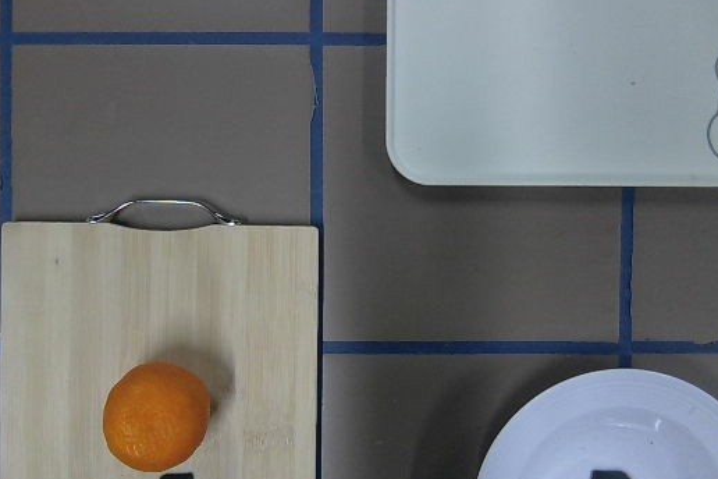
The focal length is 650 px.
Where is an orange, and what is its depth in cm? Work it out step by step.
Position in the image: (156, 418)
Edges: (135, 470), (175, 364)
Span in pixels = √((175 − 135)² + (470 − 364)²) = 113 px
Actual span ≈ 7.3 cm
Distance from the camera = focal length × actual span / span in pixels = 650 × 7.3 / 113 = 42.0 cm
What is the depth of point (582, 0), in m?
0.496
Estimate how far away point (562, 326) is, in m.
0.504
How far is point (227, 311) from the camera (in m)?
0.491
